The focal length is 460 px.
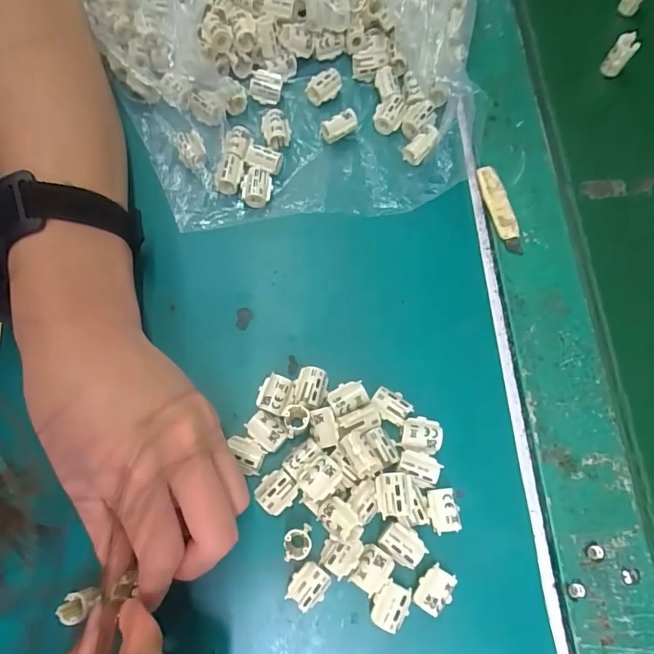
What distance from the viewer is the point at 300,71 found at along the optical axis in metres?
0.340

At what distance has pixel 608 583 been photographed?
234 millimetres

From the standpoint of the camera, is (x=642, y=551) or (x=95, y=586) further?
(x=642, y=551)

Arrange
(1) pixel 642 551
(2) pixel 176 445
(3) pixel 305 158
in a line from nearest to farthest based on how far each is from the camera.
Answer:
(2) pixel 176 445 < (1) pixel 642 551 < (3) pixel 305 158

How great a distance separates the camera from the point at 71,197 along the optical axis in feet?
0.834

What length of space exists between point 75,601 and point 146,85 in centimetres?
31.9

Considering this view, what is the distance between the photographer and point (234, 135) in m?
0.314

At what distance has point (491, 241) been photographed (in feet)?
1.015

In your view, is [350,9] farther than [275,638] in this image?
Yes

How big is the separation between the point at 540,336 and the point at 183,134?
0.844 ft

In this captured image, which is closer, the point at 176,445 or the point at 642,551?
the point at 176,445

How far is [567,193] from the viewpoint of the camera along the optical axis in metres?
0.326

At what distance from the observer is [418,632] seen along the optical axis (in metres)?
0.225

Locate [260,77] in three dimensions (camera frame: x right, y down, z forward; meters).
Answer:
(-0.047, -0.165, 0.332)

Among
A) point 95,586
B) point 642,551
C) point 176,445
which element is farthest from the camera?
point 642,551

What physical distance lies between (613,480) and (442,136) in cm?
22.3

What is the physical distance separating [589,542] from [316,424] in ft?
0.512

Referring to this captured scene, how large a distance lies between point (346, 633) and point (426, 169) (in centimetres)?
27.6

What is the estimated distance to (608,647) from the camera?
223 mm

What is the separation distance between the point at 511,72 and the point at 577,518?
0.295 meters

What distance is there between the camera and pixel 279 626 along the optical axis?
22.1 cm

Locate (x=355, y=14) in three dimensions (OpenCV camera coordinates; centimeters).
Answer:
(1.7, -20.3, 33.5)

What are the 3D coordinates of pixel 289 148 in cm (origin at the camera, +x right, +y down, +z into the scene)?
(-2.7, -11.6, 32.3)
